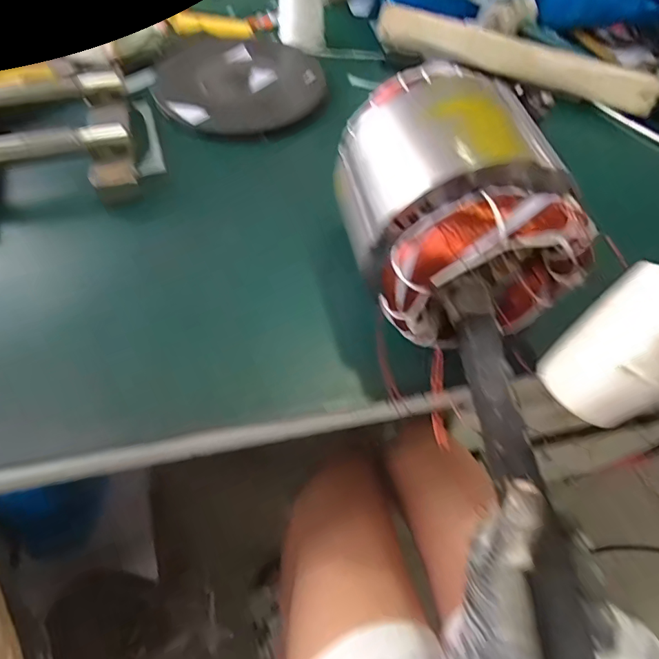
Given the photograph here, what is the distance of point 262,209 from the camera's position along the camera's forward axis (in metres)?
0.48

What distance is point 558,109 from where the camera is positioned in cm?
55.1

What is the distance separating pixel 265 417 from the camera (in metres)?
0.47

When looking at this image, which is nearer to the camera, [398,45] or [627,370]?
[627,370]

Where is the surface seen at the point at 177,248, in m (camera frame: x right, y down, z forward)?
(-0.148, -0.079, 0.459)

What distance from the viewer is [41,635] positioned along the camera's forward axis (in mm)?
576

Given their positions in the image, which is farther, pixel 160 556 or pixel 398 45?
pixel 160 556

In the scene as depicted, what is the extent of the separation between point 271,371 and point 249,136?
0.25 m

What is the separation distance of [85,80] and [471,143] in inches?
16.21

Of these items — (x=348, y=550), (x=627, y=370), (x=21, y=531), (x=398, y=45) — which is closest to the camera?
(x=627, y=370)

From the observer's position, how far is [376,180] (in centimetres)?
33.7

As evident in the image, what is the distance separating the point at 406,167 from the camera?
1.072 ft

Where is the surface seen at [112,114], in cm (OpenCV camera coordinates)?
(-22.0, -21.8, 47.8)

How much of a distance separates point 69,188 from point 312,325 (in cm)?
27.1

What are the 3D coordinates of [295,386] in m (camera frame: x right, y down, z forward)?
(-0.034, 0.057, 0.476)

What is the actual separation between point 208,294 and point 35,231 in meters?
0.17

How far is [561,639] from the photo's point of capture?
0.27 metres

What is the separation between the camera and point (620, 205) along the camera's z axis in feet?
1.72

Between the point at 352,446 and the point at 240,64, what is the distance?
485mm

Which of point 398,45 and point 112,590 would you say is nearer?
point 398,45

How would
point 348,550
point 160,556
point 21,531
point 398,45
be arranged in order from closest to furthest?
point 348,550 → point 398,45 → point 21,531 → point 160,556

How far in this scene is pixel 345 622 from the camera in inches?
17.95

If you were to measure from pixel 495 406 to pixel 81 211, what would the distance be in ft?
1.33
